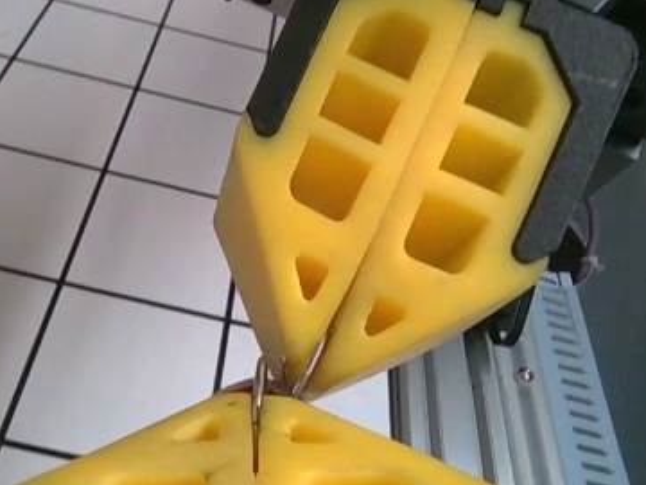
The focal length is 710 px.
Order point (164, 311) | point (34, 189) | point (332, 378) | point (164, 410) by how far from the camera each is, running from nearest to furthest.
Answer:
1. point (332, 378)
2. point (164, 410)
3. point (164, 311)
4. point (34, 189)

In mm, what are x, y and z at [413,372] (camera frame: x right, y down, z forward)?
(52, 76, 438)

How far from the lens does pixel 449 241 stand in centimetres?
11.5

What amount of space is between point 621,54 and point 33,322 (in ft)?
1.132

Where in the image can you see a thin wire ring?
(259, 394)

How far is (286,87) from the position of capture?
107 mm

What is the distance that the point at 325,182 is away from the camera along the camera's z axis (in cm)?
11.3

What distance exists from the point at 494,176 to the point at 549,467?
352 mm

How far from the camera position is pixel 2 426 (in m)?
0.339

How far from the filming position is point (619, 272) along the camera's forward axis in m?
0.559

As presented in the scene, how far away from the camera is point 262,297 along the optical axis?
4.37 inches

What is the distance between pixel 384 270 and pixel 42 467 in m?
0.286

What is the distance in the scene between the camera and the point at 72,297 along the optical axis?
40.0 cm

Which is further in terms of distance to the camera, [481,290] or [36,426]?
[36,426]

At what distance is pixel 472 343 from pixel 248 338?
0.478 ft

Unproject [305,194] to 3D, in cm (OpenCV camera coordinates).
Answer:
(-0.3, -0.8, 11.5)

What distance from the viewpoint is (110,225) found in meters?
0.442

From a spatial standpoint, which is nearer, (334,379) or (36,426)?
(334,379)
